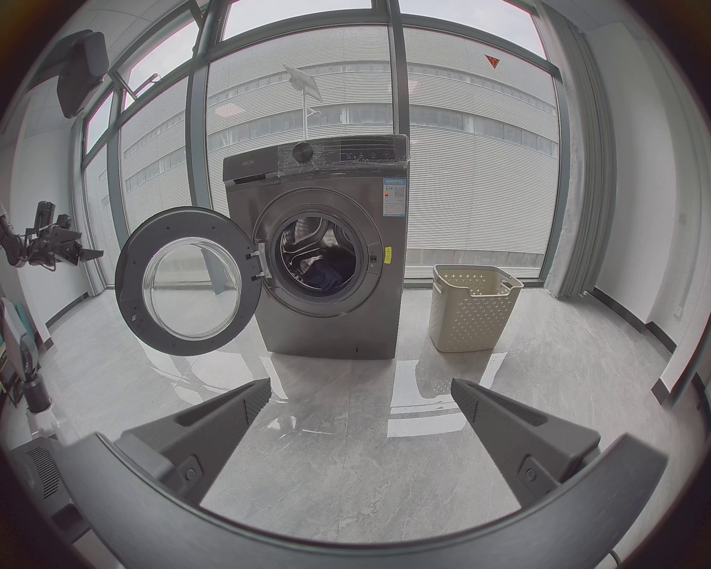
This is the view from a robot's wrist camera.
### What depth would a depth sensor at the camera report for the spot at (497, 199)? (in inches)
45.0 inches.

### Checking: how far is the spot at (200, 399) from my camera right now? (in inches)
22.6 inches.

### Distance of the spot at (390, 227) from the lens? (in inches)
21.9 inches.

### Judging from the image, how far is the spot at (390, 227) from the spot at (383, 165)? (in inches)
7.0 inches.

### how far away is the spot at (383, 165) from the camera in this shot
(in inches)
18.7 inches.

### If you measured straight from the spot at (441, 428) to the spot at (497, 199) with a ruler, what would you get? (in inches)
57.8 inches.

